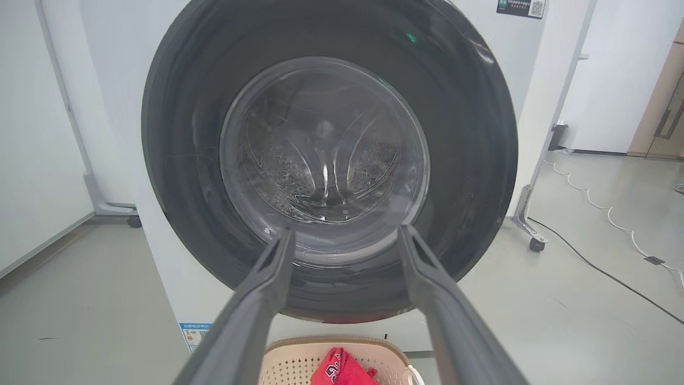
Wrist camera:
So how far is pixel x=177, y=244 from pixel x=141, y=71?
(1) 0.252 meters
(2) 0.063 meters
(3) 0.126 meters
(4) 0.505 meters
(1)
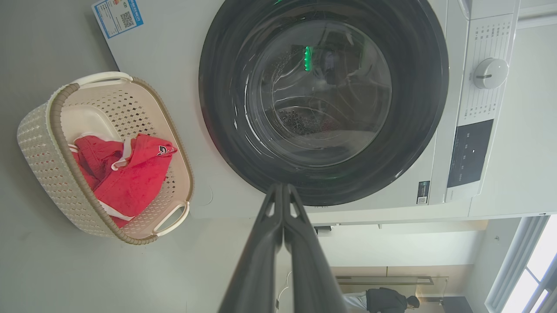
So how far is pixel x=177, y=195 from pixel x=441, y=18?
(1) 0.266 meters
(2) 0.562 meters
(2)
